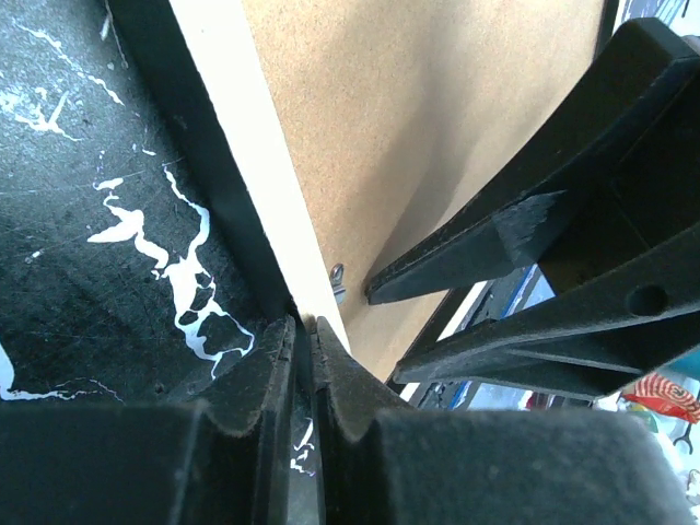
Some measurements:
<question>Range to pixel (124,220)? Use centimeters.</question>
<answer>10.3 centimeters or so.</answer>
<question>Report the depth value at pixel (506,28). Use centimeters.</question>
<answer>It's roughly 21.0 centimeters from the lens.</answer>
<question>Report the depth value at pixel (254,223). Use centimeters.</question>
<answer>Estimated at 11.6 centimeters.</answer>
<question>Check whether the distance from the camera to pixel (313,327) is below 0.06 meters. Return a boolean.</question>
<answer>false</answer>
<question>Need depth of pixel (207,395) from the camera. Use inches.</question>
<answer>Approximately 3.2 inches.</answer>
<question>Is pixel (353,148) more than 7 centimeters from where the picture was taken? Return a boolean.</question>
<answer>true</answer>
